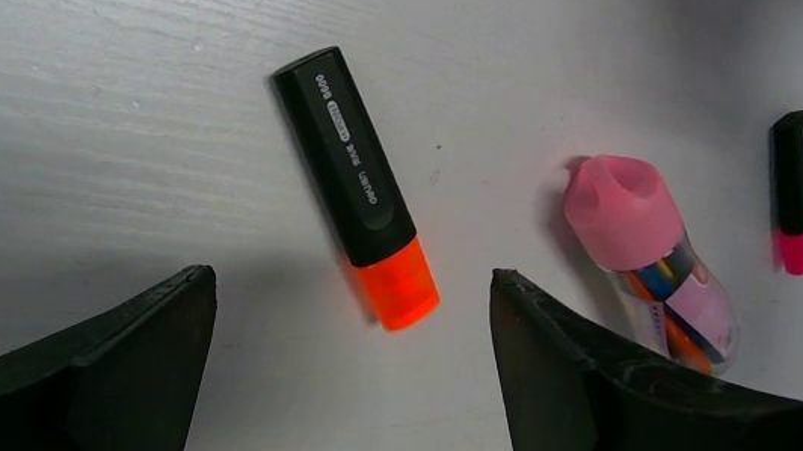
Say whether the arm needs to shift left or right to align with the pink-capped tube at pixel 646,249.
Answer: right
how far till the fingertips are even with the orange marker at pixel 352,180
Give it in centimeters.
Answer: approx. 5.3 centimeters
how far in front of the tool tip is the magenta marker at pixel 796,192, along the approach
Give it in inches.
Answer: approx. 5.9 inches
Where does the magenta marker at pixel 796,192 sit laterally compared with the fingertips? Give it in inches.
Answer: right: 10.1 inches
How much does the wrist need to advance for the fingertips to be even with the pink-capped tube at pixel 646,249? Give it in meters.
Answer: approx. 0.064 meters
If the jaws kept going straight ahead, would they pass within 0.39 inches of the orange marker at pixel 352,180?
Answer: no
